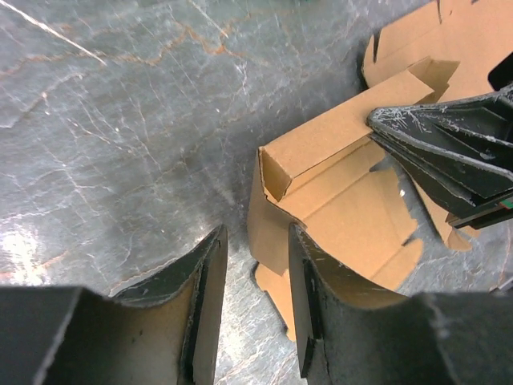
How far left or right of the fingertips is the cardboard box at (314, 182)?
46 mm to the right
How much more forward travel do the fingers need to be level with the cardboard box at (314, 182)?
around 89 mm
